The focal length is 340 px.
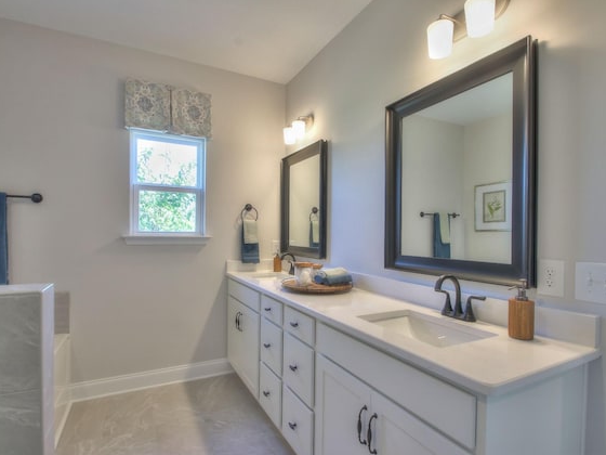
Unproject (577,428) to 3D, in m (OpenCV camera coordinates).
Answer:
(0.85, 0.62, 1.01)

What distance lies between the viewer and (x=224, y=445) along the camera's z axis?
194 cm

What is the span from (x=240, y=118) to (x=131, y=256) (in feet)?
4.71

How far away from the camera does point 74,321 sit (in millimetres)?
2464

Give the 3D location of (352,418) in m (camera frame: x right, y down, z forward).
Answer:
(0.19, 0.71, 1.26)

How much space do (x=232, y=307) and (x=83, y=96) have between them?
1.89 metres

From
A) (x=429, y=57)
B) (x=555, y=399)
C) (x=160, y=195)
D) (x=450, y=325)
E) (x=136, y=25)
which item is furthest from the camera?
(x=160, y=195)

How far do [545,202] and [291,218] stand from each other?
2032mm

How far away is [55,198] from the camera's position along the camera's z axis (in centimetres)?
241

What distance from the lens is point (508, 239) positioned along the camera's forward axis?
1.24 metres

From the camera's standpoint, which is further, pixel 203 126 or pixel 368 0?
pixel 203 126

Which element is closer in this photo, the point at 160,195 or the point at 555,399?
the point at 555,399

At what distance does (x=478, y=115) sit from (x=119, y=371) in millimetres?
2876

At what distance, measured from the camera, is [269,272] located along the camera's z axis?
2969 millimetres

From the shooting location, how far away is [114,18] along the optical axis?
2.26 m

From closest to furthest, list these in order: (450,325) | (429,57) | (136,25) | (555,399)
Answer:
(555,399), (450,325), (429,57), (136,25)

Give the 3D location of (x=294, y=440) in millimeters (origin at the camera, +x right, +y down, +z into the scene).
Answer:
(-38, 1059, 1689)

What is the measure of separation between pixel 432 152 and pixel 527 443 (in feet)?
3.94

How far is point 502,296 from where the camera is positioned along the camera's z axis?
126cm

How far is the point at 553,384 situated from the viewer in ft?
3.06

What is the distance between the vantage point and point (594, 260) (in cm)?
101

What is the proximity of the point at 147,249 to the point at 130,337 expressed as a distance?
0.67 m
